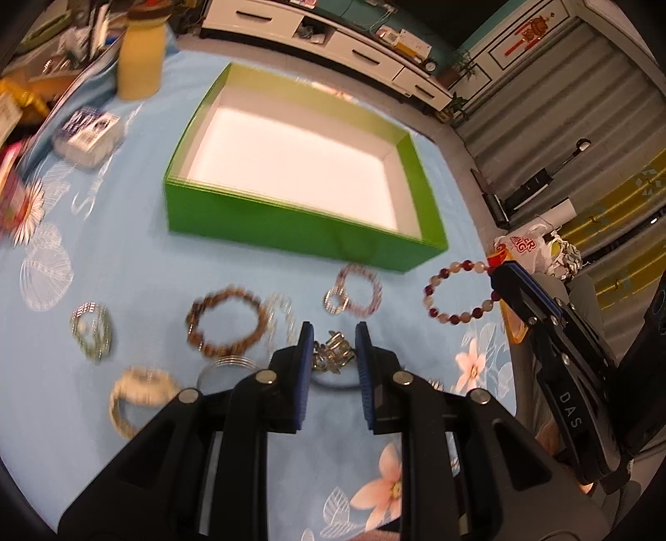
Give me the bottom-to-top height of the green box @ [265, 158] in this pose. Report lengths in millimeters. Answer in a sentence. Its top is 73 millimeters up.
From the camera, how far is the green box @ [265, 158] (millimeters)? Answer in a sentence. Its depth is about 276 millimeters.
